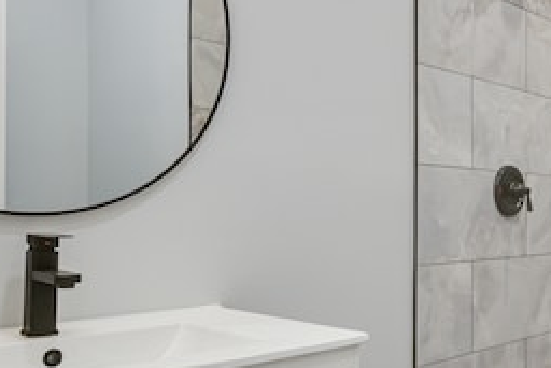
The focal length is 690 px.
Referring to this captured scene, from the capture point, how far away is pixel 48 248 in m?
1.29

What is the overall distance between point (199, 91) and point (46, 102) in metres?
0.31

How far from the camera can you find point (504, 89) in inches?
87.6

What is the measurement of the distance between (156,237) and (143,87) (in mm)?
317

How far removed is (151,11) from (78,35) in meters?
0.16

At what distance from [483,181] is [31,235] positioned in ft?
4.56

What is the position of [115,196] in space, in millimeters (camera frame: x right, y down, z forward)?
(-307, 27, 1465)

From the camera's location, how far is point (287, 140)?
1719 mm

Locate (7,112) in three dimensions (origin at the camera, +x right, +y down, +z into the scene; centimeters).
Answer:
(-47, -13, 138)

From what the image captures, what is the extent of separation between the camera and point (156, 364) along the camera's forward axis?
1.05 meters

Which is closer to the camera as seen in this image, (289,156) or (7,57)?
(7,57)

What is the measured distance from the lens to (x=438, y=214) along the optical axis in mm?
2035

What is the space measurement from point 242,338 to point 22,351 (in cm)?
36

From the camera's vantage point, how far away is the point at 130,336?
1.35 meters

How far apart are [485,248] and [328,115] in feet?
2.51

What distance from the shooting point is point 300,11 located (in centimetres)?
175

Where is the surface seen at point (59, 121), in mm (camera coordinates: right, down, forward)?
(-401, -119, 1433)

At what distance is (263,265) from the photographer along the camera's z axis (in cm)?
167

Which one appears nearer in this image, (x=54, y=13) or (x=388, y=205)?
(x=54, y=13)

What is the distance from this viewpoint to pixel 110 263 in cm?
146
